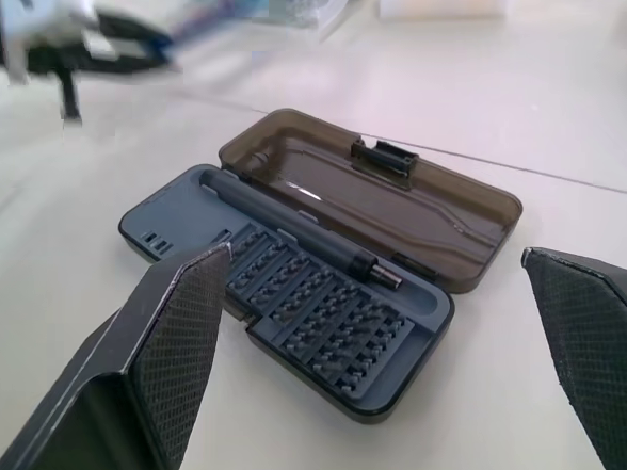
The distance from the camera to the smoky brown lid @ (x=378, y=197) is 28.4 cm.
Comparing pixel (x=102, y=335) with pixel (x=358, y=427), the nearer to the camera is pixel (x=102, y=335).
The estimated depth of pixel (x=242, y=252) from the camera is 24.9 cm.
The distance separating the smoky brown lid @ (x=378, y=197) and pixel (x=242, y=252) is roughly 9.9 cm.
